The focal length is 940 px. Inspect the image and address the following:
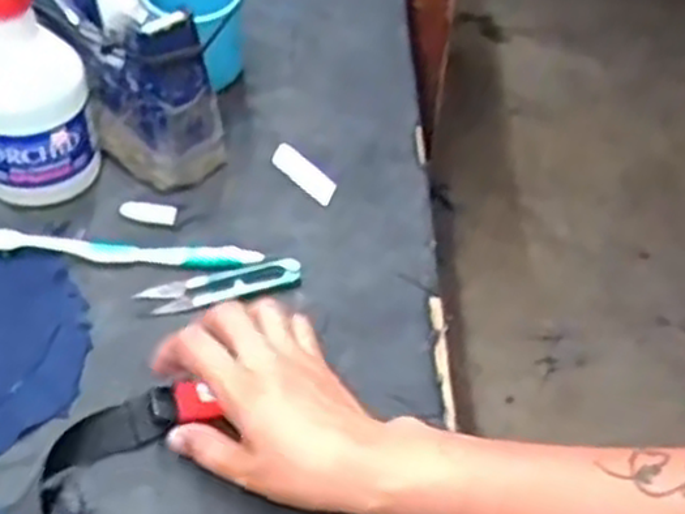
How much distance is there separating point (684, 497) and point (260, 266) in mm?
298

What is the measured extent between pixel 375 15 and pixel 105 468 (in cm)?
46.7

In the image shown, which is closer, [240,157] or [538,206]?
[240,157]

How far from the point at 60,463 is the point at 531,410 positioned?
118.6 cm

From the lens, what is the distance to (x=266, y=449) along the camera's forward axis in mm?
458

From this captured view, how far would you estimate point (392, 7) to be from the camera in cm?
81.6

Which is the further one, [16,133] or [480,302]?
[480,302]

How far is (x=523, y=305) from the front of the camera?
5.424 feet

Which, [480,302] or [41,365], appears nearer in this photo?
[41,365]

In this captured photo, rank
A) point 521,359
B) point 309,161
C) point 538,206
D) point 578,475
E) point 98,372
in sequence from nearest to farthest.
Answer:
1. point 578,475
2. point 98,372
3. point 309,161
4. point 521,359
5. point 538,206

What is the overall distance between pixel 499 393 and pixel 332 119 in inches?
40.07

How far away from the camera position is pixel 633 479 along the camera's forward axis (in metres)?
0.431

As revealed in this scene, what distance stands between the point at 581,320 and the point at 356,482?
1.269m

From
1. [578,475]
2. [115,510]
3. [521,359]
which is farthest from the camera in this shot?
[521,359]

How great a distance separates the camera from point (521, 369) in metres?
1.618

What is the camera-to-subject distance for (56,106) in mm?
605

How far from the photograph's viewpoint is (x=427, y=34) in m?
1.441

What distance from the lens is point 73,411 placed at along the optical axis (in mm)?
538

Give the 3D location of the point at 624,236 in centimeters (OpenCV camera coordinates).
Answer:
(57.6, -4.1, 189.8)

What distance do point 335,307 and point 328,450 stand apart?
5.94 inches

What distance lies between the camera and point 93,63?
0.647 m

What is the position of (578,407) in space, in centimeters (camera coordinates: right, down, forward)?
(40.2, 25.6, 158.4)

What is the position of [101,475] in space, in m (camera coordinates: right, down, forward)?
(-0.129, 0.117, 0.508)
